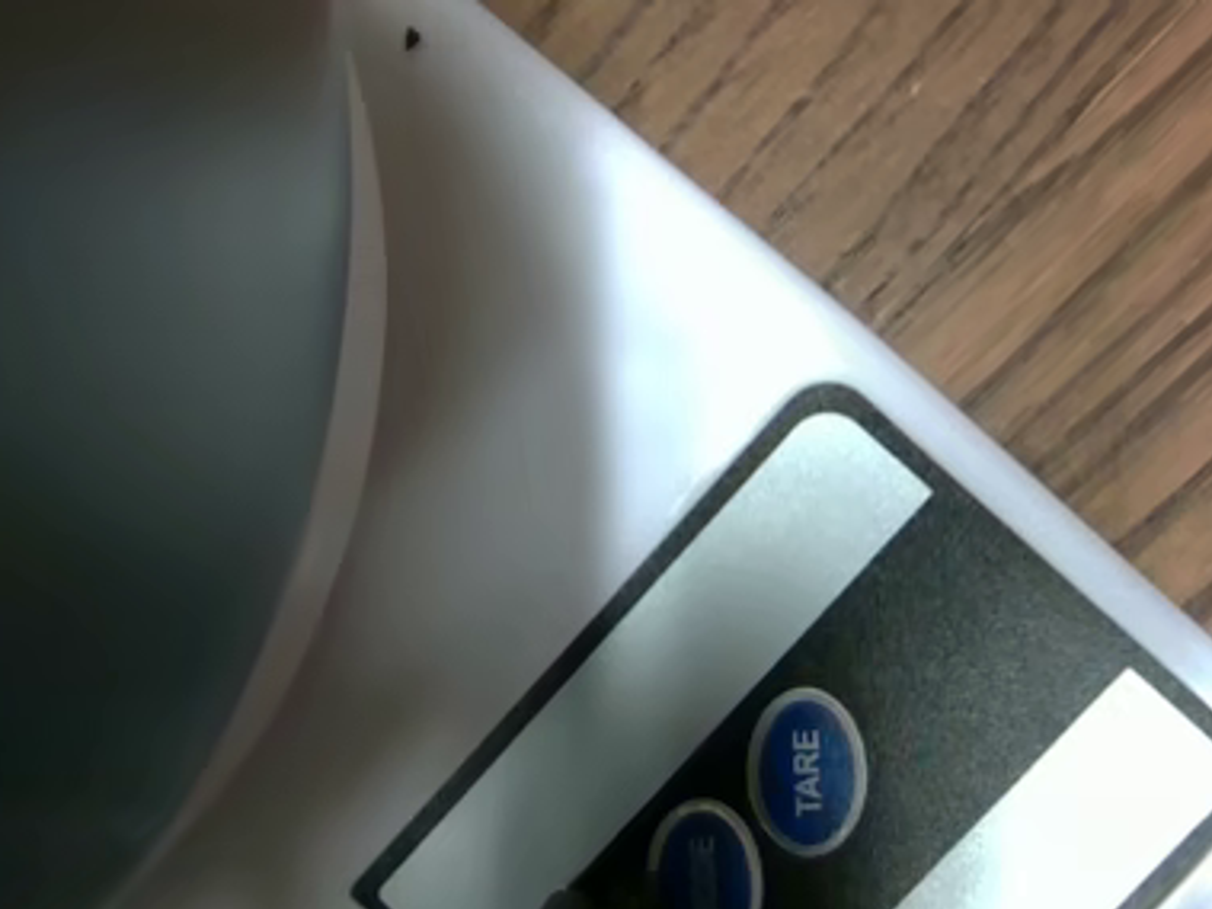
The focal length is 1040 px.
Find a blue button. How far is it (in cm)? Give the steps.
Location: (804, 769)
Edges: (807, 689), (807, 856)
Apparent size = 856 − 689 = 167 px
Real size ≈ 1.6 cm
Distance from the camera = focal length × real size ÷ apparent size = 1040 × 1.6 ÷ 167 = 10.0 cm
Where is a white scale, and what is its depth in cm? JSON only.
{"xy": [612, 340], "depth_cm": 9.8}
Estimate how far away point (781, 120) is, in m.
0.119
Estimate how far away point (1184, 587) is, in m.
0.109
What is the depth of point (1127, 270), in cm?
11.2
